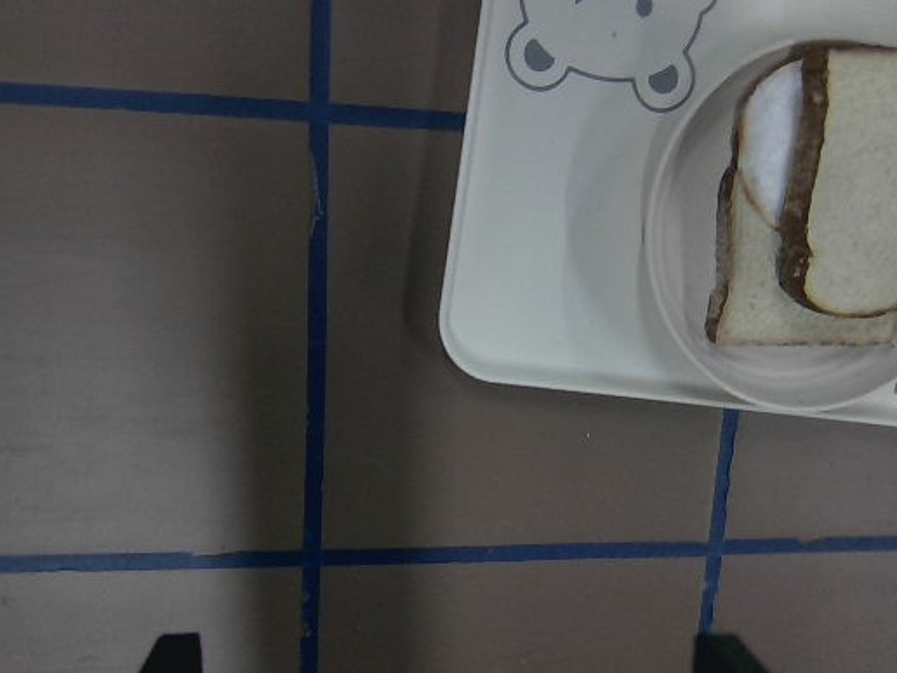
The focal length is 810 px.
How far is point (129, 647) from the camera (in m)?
0.438
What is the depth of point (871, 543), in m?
0.500
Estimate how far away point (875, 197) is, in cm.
40.6
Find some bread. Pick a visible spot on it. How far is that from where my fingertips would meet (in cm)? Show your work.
Where the fingertips would meet: at (441, 654), depth ~ 16.0 cm
Bread: at (854, 221), depth ~ 40.6 cm
Forward = object depth - fingertip depth = 40.6 - 16.0 = 24.6 cm
Right of the fingertips ~ 22.8 cm
Down from the fingertips ~ -13.0 cm
Straight-line distance = sqrt(forward**2 + right**2 + down**2) = sqrt(24.6**2 + 22.8**2 + (-13.0)**2) = 36.0 cm
